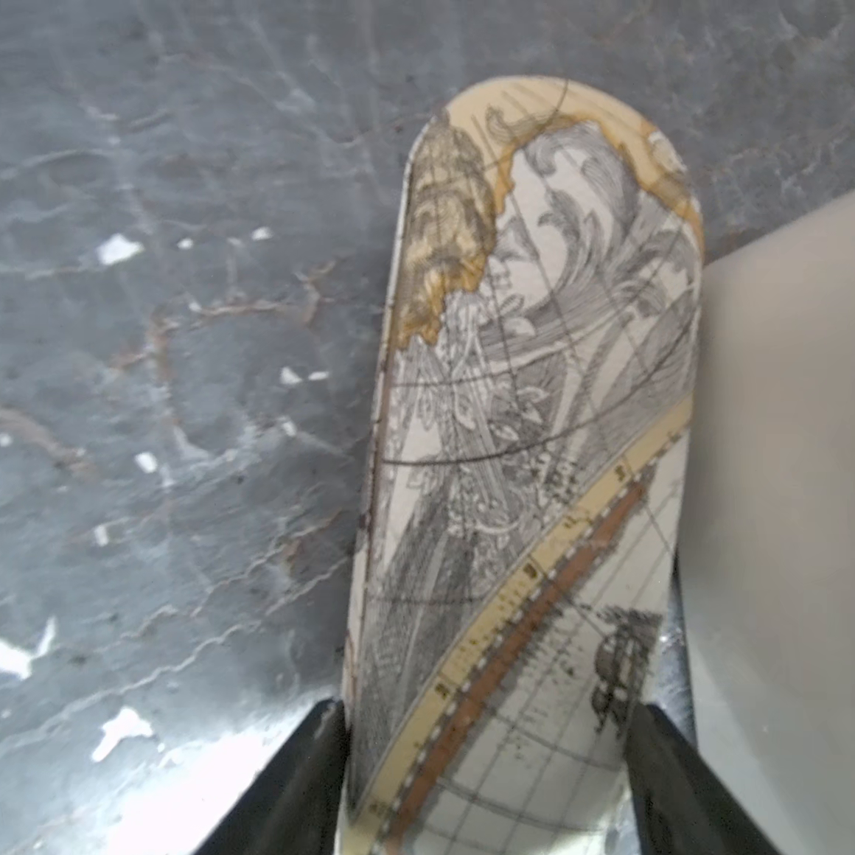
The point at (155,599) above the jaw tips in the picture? Yes
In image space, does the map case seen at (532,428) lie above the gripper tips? Yes
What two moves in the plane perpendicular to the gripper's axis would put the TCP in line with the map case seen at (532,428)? Right: 0.006 m, up: 0.053 m
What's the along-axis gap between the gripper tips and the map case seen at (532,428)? 0.012 m
